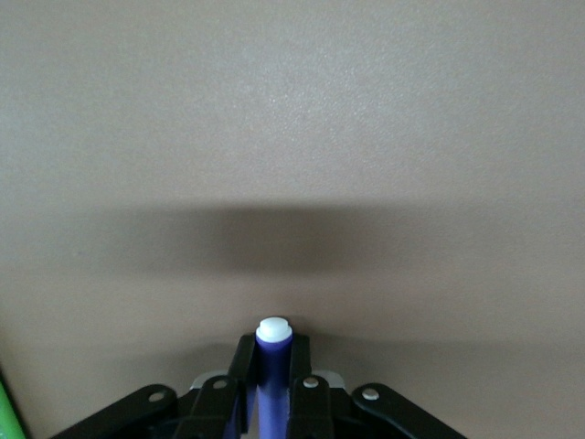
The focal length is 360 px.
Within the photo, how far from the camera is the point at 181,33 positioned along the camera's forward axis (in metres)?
0.14

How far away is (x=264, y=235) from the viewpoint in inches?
5.78

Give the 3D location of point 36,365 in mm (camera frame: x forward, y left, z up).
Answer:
(160, 118, -65)

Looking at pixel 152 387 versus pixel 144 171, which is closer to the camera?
pixel 152 387

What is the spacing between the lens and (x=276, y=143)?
140mm

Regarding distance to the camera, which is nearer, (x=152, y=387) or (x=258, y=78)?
(x=152, y=387)

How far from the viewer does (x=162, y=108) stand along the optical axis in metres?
0.14

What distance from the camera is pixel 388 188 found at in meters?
0.14

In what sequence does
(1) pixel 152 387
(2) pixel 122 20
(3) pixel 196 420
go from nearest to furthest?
(3) pixel 196 420 < (1) pixel 152 387 < (2) pixel 122 20

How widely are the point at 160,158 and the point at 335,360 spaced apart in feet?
0.37

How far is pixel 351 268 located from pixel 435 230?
0.04 m

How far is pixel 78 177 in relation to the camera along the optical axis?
0.476 ft

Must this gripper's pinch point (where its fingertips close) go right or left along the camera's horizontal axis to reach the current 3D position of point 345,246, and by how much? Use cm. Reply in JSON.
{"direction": "right", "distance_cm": 3.1}

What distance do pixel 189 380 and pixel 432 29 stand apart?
0.18 m

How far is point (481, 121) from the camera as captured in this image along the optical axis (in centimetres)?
13.7

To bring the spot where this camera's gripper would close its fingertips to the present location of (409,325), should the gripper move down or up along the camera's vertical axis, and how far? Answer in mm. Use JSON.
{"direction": "up", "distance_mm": 19}

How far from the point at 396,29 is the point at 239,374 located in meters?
0.14

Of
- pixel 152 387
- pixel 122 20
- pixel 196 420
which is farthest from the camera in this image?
pixel 122 20

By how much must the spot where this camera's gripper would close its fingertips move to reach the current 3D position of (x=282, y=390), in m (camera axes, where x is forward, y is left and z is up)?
(-0.019, -0.005, -0.006)

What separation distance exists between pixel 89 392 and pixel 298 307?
10.5 cm

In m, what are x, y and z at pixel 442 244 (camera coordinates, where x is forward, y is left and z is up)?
(0.145, -0.061, -0.009)

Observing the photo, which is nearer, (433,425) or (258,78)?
(433,425)

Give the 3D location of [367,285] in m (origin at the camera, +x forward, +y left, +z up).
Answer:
(0.149, -0.030, -0.026)

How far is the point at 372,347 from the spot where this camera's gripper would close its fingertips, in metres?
0.05

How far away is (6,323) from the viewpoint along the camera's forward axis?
0.16 metres

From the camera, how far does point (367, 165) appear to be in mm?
141

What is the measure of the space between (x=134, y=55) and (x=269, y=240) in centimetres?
8.9
